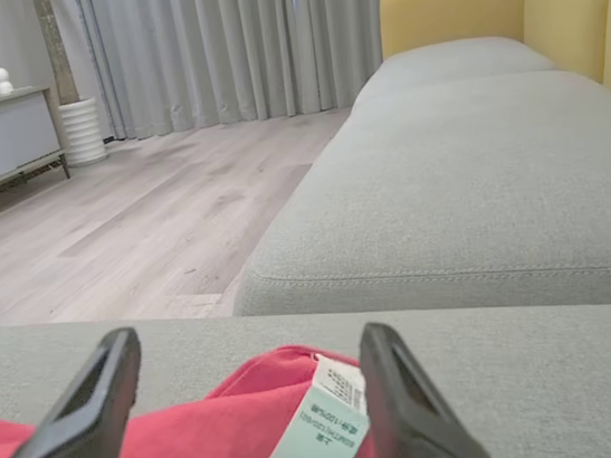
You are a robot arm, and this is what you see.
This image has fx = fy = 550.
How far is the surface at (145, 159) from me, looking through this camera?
Approx. 3.12m
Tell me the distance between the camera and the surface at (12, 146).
Approx. 2.58m
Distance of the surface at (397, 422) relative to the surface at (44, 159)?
Approx. 3.08m
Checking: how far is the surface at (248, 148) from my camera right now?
Approx. 2.94m
